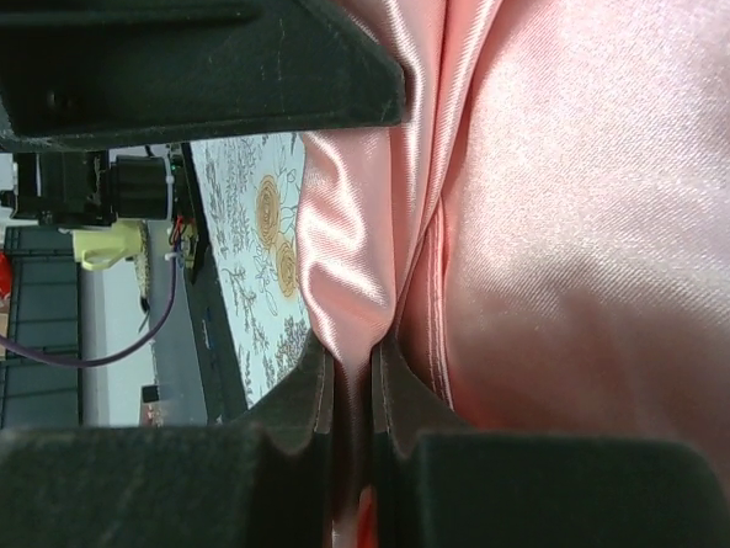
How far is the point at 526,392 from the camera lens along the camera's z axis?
108mm

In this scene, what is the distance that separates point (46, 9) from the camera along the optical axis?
0.299ft

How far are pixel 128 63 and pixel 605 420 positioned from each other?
11.9cm

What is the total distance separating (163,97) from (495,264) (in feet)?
0.27

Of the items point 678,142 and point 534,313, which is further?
point 534,313

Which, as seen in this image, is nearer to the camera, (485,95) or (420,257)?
(485,95)

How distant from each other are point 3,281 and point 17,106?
9.791 ft

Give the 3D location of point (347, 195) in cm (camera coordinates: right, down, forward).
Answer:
(-0.4, -1.9, 11.9)

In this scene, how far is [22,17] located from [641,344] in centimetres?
12.7

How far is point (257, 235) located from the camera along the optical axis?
0.28 m

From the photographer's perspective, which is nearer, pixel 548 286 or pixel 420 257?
pixel 548 286

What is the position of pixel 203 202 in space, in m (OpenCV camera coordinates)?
(-0.136, -0.060, 0.407)

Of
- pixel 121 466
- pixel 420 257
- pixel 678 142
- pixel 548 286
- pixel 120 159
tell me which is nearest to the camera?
pixel 121 466

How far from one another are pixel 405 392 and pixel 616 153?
59 millimetres

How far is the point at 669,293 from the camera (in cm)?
7.9

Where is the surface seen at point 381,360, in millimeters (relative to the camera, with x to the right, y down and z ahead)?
(4, 20, 114)

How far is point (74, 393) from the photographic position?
2.34 meters

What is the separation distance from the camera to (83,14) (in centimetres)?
9.2

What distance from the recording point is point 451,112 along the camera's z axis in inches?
4.62

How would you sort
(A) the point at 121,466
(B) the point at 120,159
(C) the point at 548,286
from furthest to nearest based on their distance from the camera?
(B) the point at 120,159 → (C) the point at 548,286 → (A) the point at 121,466

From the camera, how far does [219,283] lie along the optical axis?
365 mm

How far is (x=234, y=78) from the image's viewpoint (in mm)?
103
